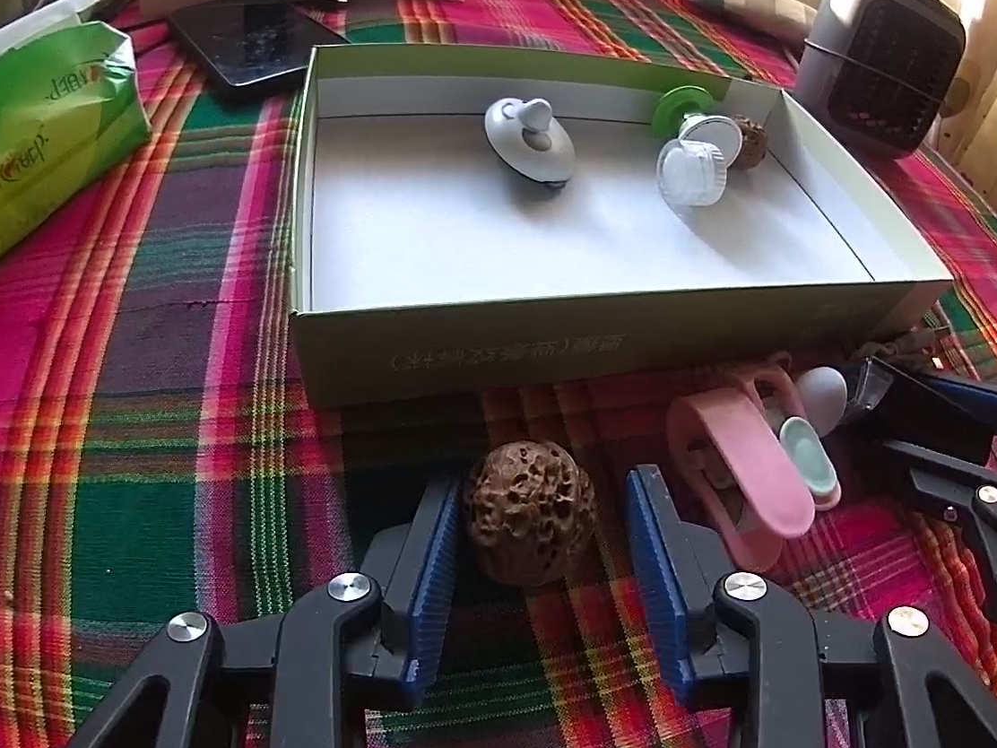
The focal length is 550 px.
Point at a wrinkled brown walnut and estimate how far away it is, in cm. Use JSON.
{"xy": [757, 142], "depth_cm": 24.1}
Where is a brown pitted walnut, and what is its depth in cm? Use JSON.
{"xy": [527, 498], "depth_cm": 10.8}
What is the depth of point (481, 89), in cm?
22.2
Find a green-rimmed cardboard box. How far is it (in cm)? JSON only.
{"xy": [437, 271], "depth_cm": 16.9}
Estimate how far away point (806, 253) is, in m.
0.224
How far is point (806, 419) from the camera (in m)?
0.139
